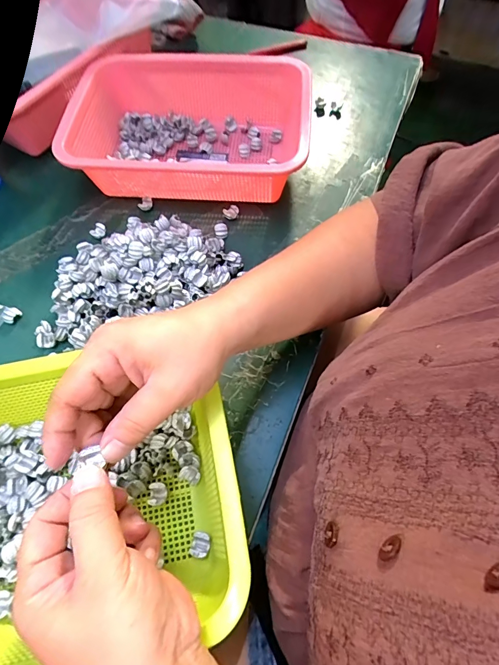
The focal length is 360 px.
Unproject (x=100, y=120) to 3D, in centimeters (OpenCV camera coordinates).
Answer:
(-17.7, -25.1, 43.2)

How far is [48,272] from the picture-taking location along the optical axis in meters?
0.398

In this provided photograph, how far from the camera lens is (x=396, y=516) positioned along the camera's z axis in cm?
17.3

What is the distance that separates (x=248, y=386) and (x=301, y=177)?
273 mm

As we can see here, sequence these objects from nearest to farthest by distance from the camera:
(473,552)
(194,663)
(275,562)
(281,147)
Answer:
(473,552) → (194,663) → (275,562) → (281,147)

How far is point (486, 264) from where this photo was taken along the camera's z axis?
19.2cm

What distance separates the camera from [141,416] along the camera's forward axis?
203mm

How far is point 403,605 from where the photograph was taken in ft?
0.473

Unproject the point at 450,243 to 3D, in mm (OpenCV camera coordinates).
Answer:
(128, -57, 233)

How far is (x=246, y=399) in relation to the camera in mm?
332

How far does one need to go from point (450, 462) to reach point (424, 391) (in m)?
0.035

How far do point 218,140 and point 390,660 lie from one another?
20.20 inches

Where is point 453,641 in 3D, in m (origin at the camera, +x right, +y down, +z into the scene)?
(0.071, 0.108, 0.127)

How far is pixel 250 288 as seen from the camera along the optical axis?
0.242m

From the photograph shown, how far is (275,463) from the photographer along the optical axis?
0.308m

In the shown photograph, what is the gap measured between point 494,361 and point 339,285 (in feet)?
0.429

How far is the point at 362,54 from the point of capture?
53.8cm

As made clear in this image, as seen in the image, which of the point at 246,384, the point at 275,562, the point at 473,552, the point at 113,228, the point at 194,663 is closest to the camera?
the point at 473,552

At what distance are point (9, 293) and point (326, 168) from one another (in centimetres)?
39.6

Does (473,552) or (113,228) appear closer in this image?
(473,552)

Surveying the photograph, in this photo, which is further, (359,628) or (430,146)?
(430,146)

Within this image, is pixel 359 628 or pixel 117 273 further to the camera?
pixel 117 273

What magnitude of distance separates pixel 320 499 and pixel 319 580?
0.040m
